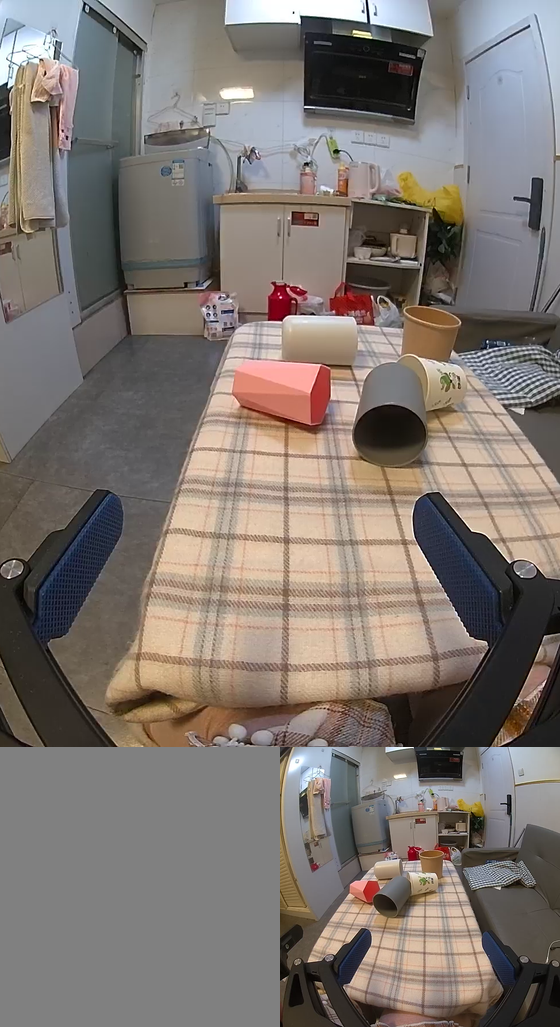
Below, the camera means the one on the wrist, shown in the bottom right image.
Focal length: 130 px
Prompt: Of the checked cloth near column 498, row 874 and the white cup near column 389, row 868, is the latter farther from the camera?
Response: no

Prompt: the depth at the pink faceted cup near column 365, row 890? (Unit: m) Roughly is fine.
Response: Looks like 0.34 m.

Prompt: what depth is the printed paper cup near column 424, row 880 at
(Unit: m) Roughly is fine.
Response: Its depth is about 0.36 m.

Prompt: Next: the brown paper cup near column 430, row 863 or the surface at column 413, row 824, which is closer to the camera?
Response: The brown paper cup near column 430, row 863, it seems.

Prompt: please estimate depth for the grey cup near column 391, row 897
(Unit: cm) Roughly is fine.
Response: It's 29 cm away.

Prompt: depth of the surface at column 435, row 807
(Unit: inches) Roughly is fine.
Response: The surface at column 435, row 807 sits about 71 in away.

